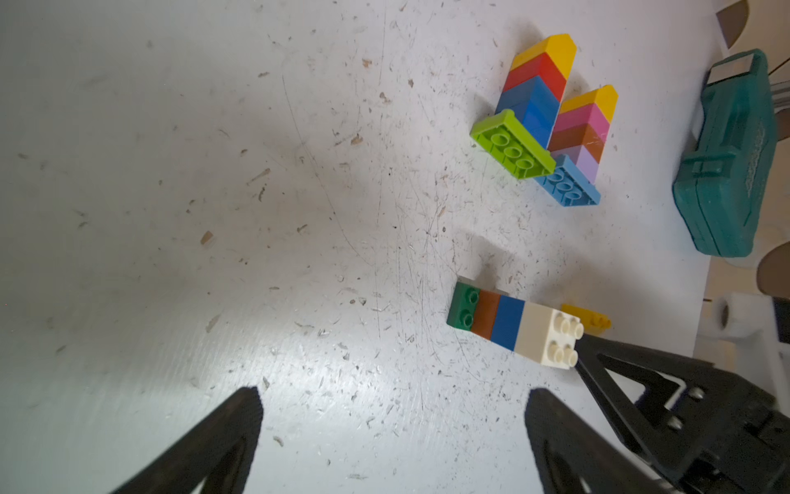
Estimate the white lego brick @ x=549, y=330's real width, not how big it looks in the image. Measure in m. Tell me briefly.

Edge to edge, the white lego brick @ x=549, y=330 spans 0.035 metres.

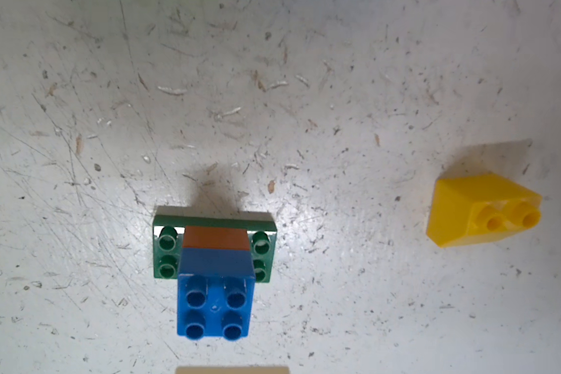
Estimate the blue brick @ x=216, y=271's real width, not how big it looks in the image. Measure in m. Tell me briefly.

Edge to edge, the blue brick @ x=216, y=271 spans 0.030 metres.

